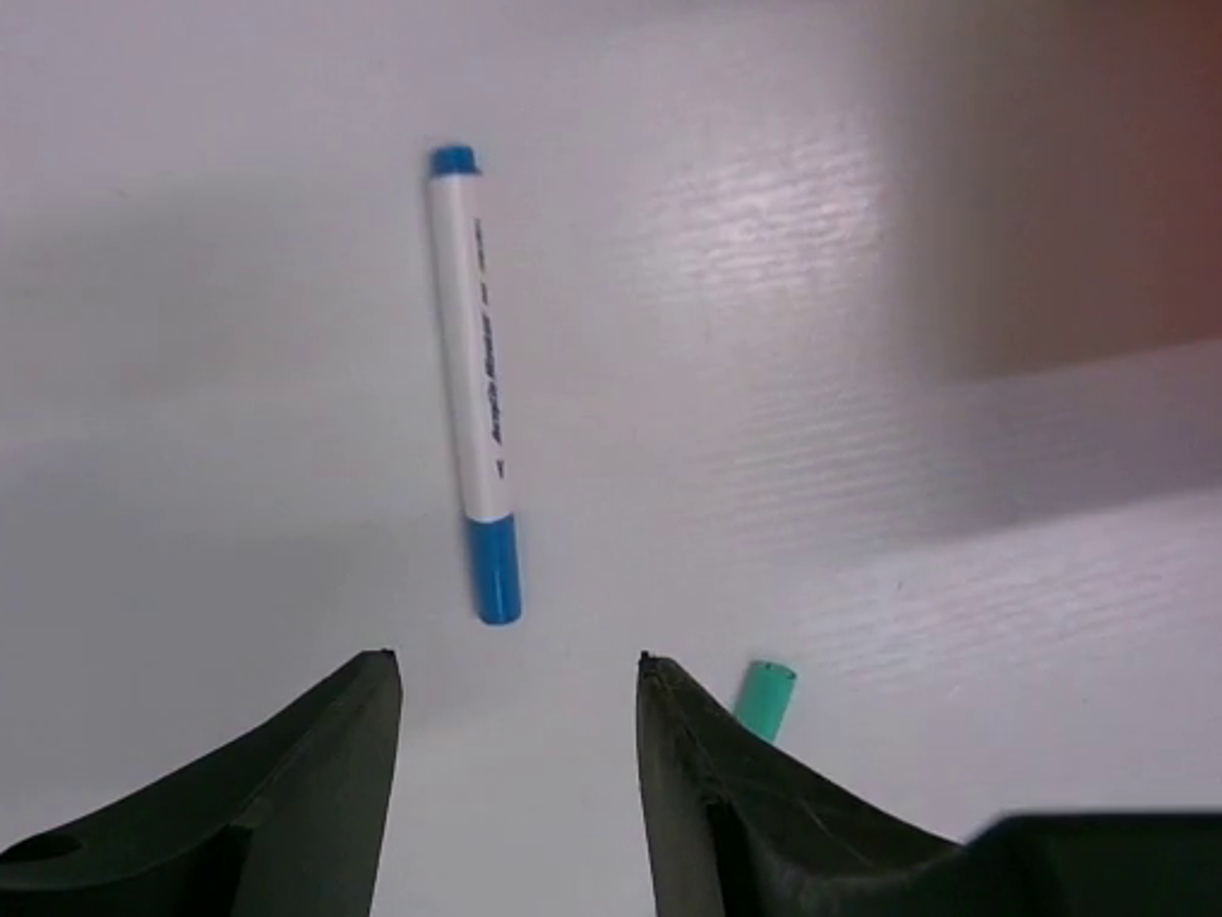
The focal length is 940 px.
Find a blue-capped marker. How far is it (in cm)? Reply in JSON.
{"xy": [454, 169], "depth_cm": 22.7}
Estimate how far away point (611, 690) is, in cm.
27.5
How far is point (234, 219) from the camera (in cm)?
23.3
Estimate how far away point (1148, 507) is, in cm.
26.2
